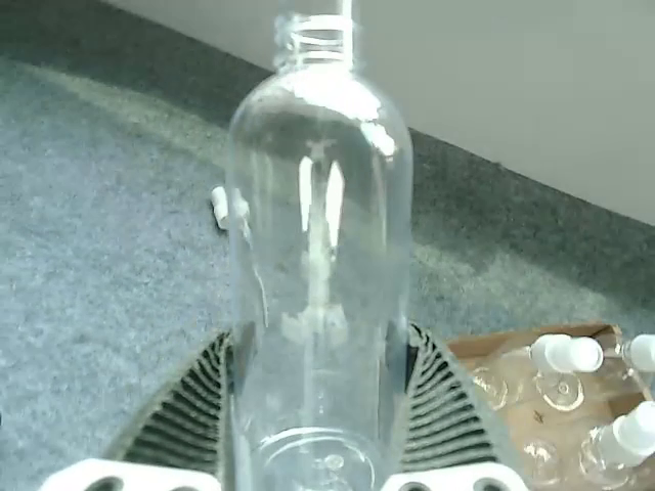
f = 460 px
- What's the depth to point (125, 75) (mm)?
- approx. 510 mm
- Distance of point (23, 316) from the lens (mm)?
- approx. 372 mm
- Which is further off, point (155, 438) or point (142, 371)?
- point (142, 371)
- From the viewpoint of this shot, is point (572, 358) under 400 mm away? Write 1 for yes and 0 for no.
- 1
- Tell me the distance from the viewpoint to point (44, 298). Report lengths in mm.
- approx. 381 mm
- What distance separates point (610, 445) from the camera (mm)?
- approx. 259 mm
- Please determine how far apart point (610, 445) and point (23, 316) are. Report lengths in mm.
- approx. 426 mm
